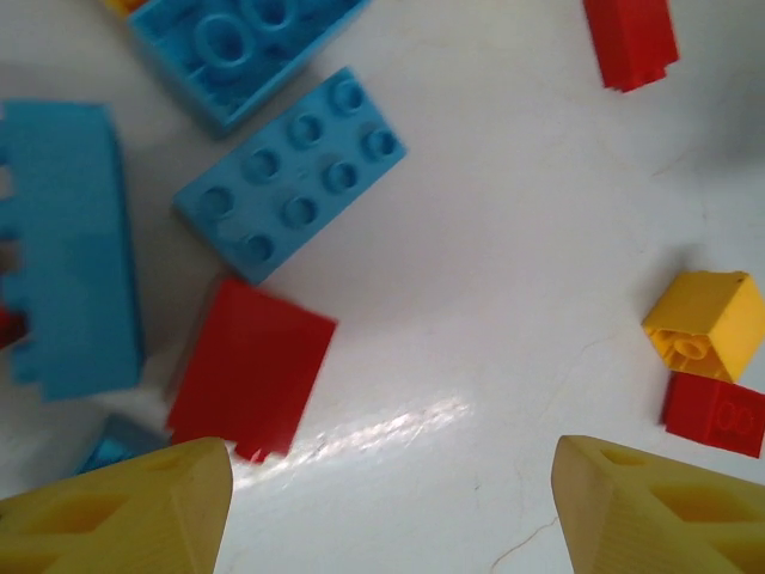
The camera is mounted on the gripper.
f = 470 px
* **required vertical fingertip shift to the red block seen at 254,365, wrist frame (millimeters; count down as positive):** -3
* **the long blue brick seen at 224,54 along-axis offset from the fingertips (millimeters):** 67
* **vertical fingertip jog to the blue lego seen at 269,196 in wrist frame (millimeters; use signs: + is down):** -38
